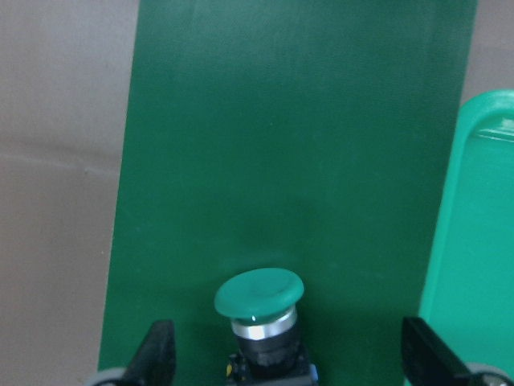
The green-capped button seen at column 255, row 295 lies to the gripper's left.
